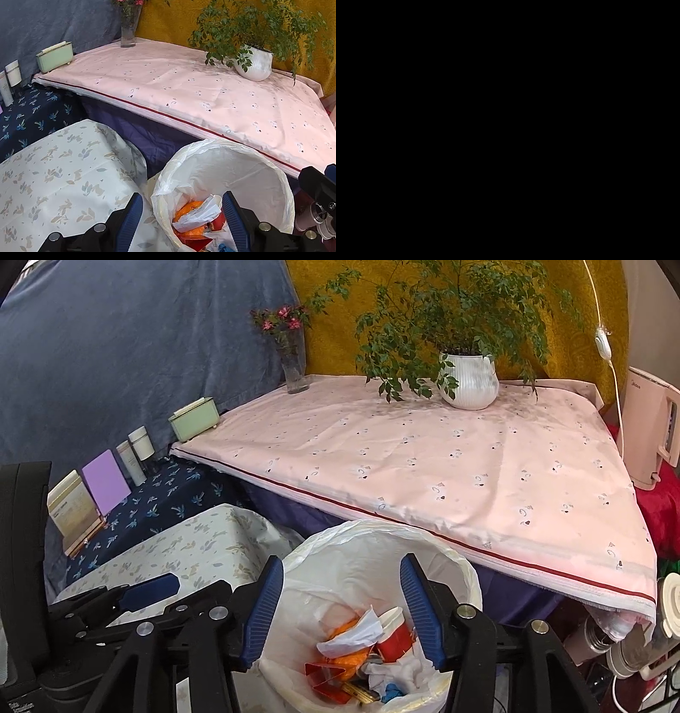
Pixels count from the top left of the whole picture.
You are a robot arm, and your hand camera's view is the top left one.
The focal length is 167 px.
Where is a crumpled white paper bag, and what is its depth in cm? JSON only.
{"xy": [202, 213], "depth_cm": 35.3}
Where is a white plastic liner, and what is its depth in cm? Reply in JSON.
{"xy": [246, 164], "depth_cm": 34.9}
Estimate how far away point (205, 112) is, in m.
0.363
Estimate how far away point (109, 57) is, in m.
0.668
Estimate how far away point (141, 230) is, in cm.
21.3
